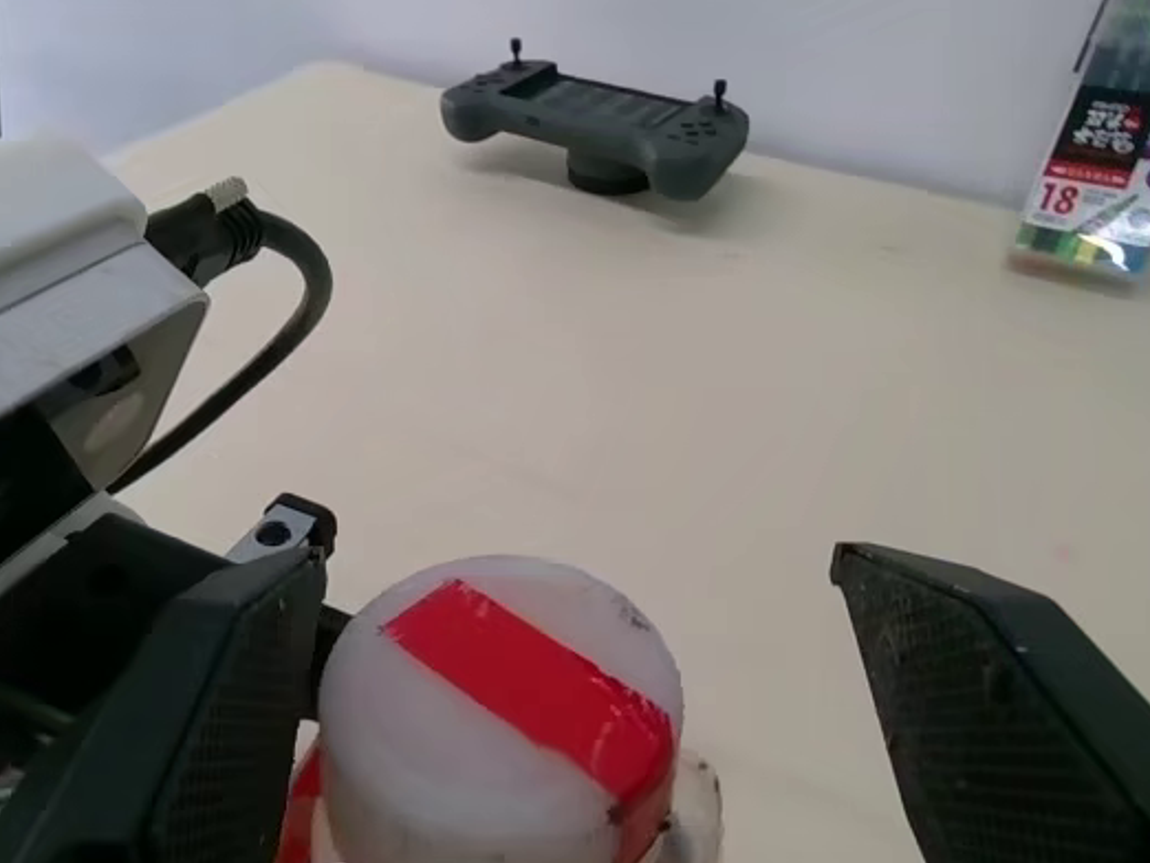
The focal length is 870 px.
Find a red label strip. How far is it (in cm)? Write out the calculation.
Position in the image: (468, 637)
Endpoints: (440, 586), (664, 817)
Size in pixels = √((664 - 440)² + (817 - 586)²) = 322 px
Actual size ≈ 3.5 cm
Depth = focal length × actual size / size in pixels = 870 × 3.5 / 322 = 9.5 cm
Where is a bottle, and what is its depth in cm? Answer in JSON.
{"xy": [501, 822], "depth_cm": 8.6}
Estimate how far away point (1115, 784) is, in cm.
6.0
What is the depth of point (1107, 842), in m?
0.060
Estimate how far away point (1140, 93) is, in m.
0.471
